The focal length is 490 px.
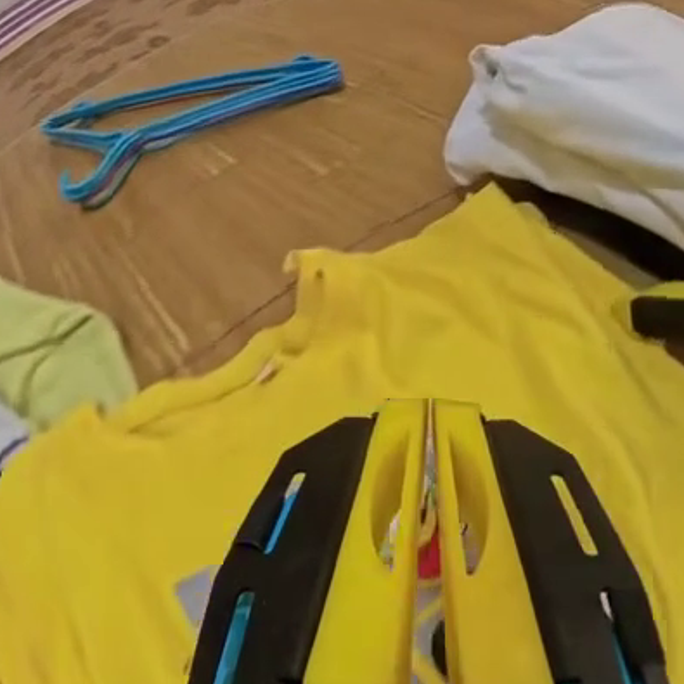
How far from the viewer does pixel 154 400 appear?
0.354 metres

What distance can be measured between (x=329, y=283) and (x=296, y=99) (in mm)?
385

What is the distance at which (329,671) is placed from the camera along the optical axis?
0.060 m

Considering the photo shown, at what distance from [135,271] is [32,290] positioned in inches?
6.27

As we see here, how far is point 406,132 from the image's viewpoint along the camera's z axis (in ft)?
1.751

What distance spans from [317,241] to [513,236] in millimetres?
177

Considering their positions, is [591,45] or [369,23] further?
[369,23]

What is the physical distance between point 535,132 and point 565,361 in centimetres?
17.0

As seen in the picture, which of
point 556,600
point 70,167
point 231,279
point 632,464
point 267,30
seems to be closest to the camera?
point 556,600

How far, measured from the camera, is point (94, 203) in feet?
1.908

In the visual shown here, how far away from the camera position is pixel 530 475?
90 millimetres

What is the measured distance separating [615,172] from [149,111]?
0.677 meters

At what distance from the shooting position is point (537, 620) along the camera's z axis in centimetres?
6.2

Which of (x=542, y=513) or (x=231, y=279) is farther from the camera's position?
(x=231, y=279)

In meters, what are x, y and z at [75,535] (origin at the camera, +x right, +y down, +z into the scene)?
(-0.177, 0.115, 0.279)

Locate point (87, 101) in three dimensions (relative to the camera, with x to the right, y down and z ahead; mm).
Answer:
(-503, -463, 838)

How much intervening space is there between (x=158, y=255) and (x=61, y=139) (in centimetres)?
43.9

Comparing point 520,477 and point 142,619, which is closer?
point 520,477

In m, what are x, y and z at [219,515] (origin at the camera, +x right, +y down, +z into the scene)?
(-0.078, 0.102, 0.285)

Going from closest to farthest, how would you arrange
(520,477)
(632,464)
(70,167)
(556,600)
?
1. (556,600)
2. (520,477)
3. (632,464)
4. (70,167)

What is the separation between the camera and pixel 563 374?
28.4 centimetres

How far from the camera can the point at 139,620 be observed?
0.240m

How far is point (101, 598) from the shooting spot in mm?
250
